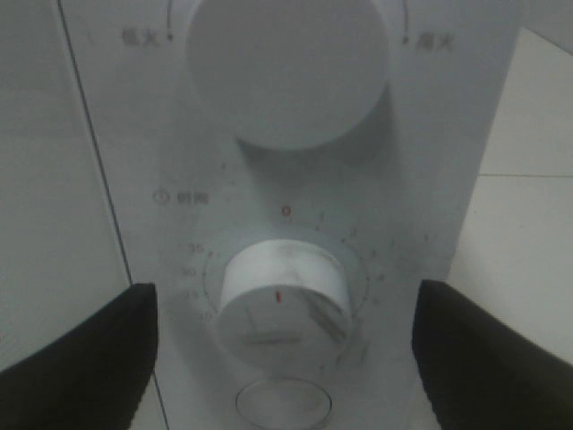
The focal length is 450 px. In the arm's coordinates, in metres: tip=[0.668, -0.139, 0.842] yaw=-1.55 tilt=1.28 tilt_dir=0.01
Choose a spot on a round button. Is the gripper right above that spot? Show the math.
Round button: pixel (282, 406)
Going straight down, the gripper lands at: (286, 313)
Offset right in the image ~ 0.002 m
Offset up in the image ~ 0.009 m (measured parallel to the ground, though from here the point appears below the landing spot)
Image right, in the arm's axes = (cos(yaw), sin(yaw)) = (cos(-1.55), sin(-1.55)) = (0.021, -1.000)
Image up, in the arm's axes = (-sin(yaw), cos(yaw)) = (1.000, 0.021)
Move = offset right * image right + offset up * image up = 0.002 * (0.021, -1.000) + 0.009 * (1.000, 0.021) = (0.009, -0.002) m
Target = tip + move = (0.668, -0.139) + (0.009, -0.002) = (0.677, -0.141) m
Length of the move = sqrt(0.009**2 + (-0.002)**2) = 0.009 m
Lined up (within 0.02 m)? 0.009 < 0.02, so yes
